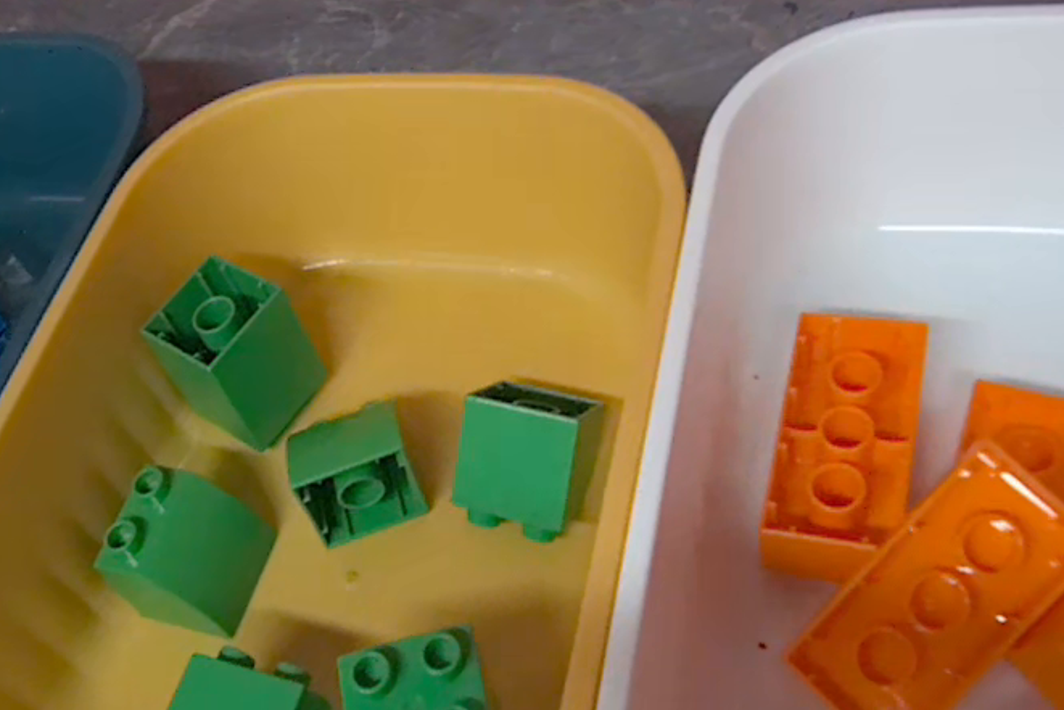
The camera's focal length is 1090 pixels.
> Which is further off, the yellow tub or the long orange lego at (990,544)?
yellow tub
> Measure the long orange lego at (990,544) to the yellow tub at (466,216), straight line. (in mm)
173
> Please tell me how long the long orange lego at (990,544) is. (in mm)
64
